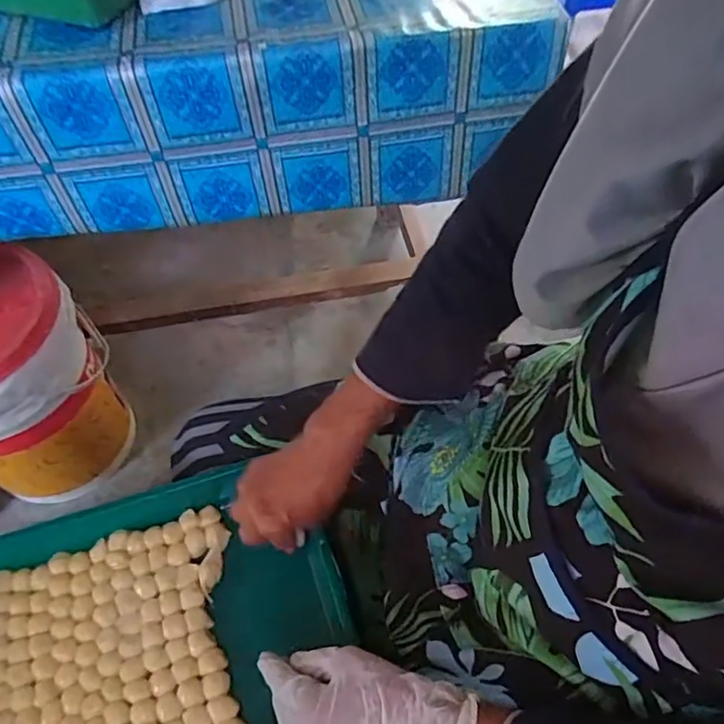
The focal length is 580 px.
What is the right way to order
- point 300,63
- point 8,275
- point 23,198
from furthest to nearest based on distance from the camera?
point 8,275 > point 23,198 > point 300,63

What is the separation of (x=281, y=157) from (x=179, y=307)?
626 millimetres

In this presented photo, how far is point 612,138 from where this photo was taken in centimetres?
23.2

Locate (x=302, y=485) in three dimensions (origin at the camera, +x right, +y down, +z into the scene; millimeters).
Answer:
(-46, 101, 456)

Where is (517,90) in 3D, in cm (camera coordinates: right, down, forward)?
(14.5, -24.3, 55.5)

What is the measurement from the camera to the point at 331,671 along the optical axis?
380mm

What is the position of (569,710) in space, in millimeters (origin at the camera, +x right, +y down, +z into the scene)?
(138, 232, 349)

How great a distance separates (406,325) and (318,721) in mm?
289

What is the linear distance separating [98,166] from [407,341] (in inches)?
12.72

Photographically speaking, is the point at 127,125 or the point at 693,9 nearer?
the point at 693,9

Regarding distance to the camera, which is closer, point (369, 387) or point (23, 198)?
point (369, 387)

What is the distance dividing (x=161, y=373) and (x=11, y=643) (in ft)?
2.448

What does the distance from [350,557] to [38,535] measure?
294 millimetres

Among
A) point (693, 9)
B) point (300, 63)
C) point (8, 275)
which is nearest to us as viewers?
point (693, 9)

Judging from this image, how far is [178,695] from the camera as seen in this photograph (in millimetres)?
455

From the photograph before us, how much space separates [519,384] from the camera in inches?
18.58

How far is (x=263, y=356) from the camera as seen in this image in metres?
1.240

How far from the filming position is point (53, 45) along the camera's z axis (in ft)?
1.697

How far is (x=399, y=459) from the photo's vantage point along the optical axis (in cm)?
49.3

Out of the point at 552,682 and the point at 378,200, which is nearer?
the point at 552,682

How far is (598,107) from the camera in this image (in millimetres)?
241

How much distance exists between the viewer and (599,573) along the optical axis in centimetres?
32.1

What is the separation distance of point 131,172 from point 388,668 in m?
0.475
